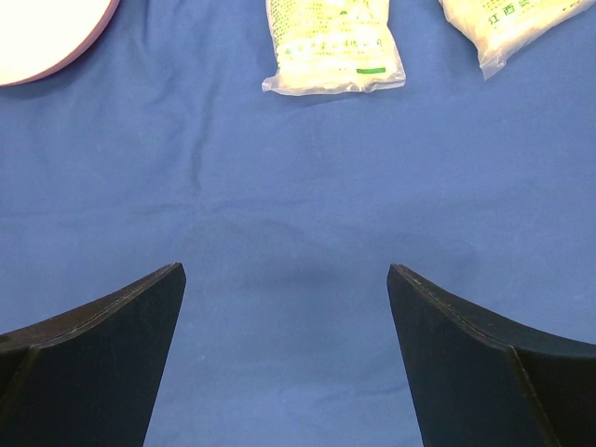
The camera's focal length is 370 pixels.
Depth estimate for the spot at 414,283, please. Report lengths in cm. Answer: Approx. 11.9cm.
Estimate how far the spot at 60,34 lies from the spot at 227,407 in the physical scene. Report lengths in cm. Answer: Approx. 28.8cm.
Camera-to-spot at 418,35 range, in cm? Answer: Approx. 23.3cm.
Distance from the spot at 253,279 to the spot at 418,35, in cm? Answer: Approx. 19.4cm.
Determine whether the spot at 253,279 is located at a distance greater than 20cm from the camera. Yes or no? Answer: Yes.
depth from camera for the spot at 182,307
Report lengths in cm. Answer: Approx. 25.9cm.
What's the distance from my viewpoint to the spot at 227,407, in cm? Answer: Approx. 25.6cm.
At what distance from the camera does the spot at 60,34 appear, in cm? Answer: Approx. 25.4cm.
